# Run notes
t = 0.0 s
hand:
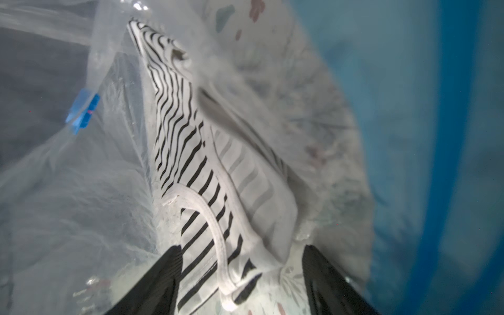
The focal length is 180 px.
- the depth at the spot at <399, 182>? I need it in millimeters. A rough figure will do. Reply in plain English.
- Seen from the camera, the spot at <399, 182> lies at a depth of 65 millimeters.
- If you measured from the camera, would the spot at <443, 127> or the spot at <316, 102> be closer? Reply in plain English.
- Between the spot at <443, 127> and the spot at <316, 102>, the one more in the foreground is the spot at <443, 127>.
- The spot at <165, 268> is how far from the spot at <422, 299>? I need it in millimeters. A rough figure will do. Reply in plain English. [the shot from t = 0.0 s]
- Measured point to point, the spot at <422, 299> and the spot at <165, 268> are 98 millimeters apart.
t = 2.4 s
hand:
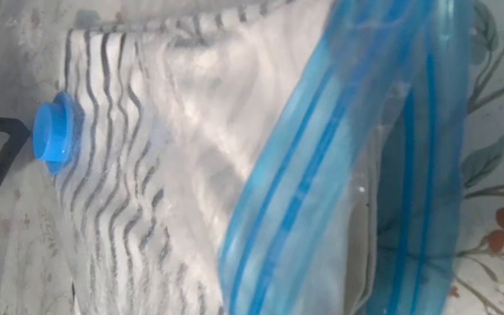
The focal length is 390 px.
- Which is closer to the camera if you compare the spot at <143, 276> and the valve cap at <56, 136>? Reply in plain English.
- The spot at <143, 276> and the valve cap at <56, 136> differ in depth, and the closer of them is the spot at <143, 276>.
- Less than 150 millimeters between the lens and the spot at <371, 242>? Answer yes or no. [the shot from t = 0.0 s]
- yes
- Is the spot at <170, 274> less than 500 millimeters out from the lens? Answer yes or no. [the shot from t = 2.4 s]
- yes
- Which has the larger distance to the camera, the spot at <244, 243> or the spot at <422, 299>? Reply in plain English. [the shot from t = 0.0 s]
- Of the pair the spot at <244, 243> and the spot at <422, 299>, the one farther out is the spot at <244, 243>.
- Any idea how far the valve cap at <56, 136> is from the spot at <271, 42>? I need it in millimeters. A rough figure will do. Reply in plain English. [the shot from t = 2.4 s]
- The spot at <271, 42> lies at a distance from the valve cap at <56, 136> of about 186 millimeters.
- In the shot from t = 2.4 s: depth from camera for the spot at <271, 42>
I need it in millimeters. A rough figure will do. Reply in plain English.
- The camera is separated from the spot at <271, 42> by 163 millimeters.
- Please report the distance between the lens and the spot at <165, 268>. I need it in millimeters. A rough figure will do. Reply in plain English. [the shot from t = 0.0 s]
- Judging by eye, the spot at <165, 268> is 76 millimeters from the camera.
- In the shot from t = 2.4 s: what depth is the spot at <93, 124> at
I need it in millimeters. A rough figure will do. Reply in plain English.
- Judging by eye, the spot at <93, 124> is 269 millimeters from the camera.
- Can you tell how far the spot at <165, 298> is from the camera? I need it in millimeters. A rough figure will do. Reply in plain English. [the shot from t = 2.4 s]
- From where the picture was taken, the spot at <165, 298> is about 217 millimeters away.
